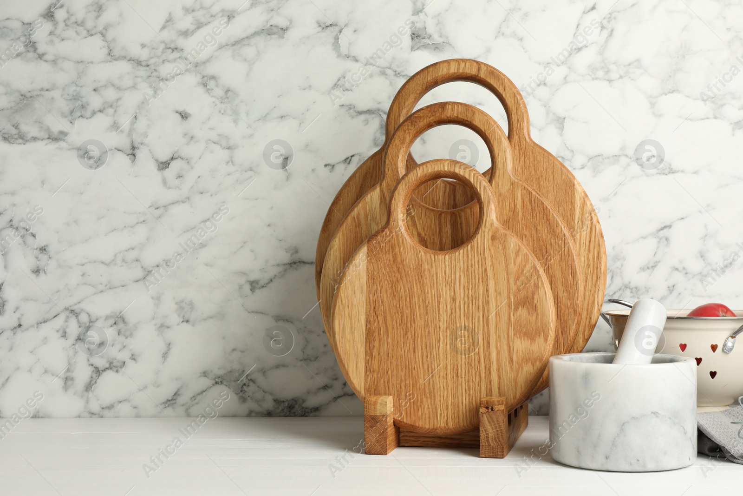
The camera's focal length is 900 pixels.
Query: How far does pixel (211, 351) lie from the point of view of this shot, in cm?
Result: 105.0 centimeters
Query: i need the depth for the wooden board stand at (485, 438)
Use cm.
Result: 82.1 centimeters
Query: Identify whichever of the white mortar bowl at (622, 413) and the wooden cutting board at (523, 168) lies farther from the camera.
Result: The wooden cutting board
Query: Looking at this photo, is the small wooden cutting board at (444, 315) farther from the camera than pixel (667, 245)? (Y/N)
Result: N
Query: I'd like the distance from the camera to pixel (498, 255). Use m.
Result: 0.830 meters
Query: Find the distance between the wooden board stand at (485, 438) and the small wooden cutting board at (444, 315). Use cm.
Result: 11.8 centimeters
